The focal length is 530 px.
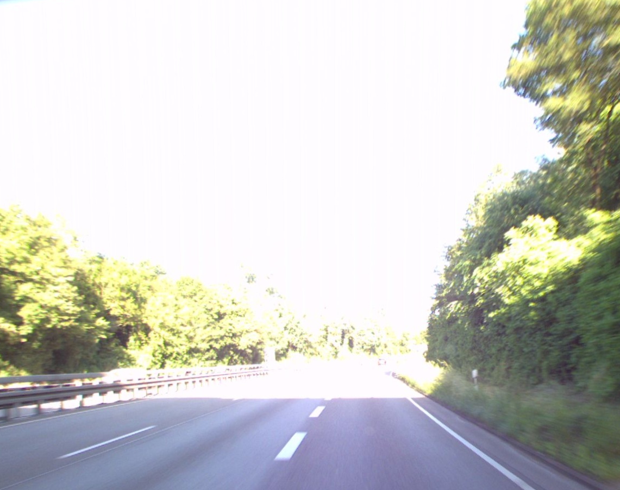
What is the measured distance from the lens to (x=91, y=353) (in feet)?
168

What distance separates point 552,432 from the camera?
7671 mm

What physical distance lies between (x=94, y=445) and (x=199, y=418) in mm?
4430

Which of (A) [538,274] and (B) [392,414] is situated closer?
(B) [392,414]

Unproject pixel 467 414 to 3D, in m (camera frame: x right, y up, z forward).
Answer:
(4.00, -4.21, 12.56)

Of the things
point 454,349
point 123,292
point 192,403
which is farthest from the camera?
point 123,292

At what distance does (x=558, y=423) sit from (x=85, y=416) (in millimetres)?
12407

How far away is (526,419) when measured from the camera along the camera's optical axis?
8.51 metres

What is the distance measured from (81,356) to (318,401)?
161ft

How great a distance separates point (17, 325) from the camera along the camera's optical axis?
4175 cm

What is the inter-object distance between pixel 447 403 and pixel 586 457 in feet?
32.7

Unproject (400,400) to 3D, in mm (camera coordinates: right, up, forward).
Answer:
(3360, -5633, 18560)

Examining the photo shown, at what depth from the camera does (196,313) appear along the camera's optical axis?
7840cm

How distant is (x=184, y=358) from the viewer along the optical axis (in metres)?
69.9

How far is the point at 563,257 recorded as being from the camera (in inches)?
623

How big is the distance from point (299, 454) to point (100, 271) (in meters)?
58.5

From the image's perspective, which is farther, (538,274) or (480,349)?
(480,349)

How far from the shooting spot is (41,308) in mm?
43273

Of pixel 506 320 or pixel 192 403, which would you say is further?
pixel 506 320

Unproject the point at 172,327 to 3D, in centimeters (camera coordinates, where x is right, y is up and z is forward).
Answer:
(-1825, -1120, 7105)

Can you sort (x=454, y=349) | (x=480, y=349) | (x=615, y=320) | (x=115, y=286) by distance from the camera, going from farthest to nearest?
(x=115, y=286) > (x=454, y=349) > (x=480, y=349) > (x=615, y=320)

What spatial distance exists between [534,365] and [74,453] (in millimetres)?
15612

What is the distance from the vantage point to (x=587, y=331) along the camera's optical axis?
13.6 meters
